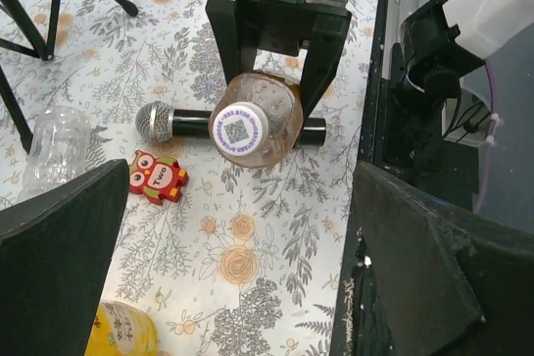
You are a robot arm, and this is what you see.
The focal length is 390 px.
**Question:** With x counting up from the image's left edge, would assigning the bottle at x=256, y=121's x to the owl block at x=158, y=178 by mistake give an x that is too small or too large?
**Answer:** too large

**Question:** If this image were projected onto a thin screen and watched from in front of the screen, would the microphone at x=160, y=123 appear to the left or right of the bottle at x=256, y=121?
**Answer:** left

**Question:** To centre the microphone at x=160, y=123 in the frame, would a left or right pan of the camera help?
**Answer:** left

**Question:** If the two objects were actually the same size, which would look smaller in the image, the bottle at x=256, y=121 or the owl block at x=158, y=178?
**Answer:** the owl block

